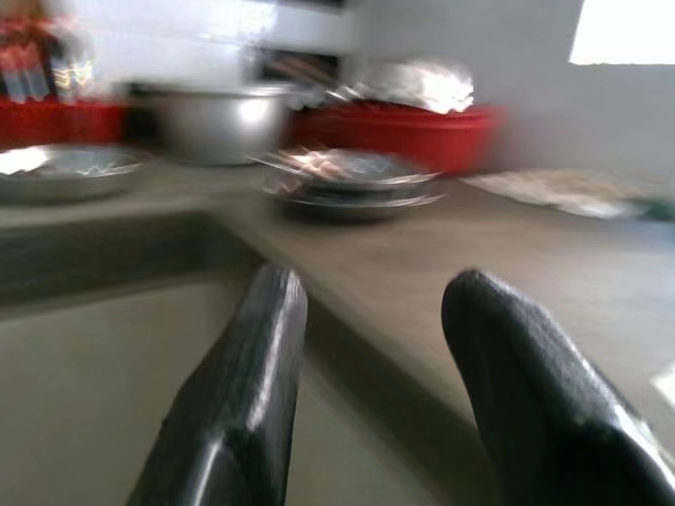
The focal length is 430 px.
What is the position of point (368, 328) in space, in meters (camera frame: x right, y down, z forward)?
(0.019, 0.048, 0.271)

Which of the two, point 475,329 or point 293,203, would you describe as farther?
point 293,203

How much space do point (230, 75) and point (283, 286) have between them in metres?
1.034

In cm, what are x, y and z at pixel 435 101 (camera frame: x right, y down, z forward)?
(16.1, -24.8, 69.5)

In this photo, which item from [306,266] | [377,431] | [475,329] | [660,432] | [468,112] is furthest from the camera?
[468,112]

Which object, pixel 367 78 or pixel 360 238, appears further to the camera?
pixel 367 78

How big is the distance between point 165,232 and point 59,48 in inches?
17.59

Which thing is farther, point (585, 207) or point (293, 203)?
point (585, 207)

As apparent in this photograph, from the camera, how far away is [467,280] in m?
0.093

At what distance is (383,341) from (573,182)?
0.565 metres

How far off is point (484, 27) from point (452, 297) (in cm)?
87.7

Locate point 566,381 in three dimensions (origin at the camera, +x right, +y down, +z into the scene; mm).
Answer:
(33, 18, 61)

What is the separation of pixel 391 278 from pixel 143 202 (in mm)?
320

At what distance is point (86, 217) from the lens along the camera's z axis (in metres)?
0.436

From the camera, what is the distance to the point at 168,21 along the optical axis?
89.6cm

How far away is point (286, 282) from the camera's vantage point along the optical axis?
0.286 ft

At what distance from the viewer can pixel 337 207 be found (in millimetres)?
429

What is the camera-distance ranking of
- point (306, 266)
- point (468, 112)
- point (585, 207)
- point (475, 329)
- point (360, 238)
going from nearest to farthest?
point (475, 329)
point (306, 266)
point (360, 238)
point (585, 207)
point (468, 112)

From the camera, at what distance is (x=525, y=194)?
61.3cm

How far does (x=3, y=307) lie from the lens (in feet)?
1.367

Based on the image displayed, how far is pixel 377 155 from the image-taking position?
0.550 meters

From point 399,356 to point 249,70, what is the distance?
0.948 m

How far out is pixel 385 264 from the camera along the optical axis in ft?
1.190
